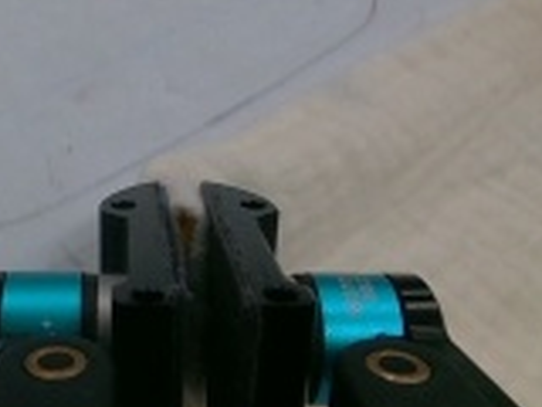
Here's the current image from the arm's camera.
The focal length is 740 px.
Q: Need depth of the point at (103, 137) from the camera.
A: 144 millimetres
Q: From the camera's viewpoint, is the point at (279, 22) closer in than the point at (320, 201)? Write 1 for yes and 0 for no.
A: 0
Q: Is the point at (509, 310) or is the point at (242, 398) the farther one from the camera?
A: The point at (509, 310)
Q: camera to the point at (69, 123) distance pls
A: 143 millimetres
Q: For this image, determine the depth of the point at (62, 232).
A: 128 millimetres
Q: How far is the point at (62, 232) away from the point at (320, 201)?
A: 52 millimetres
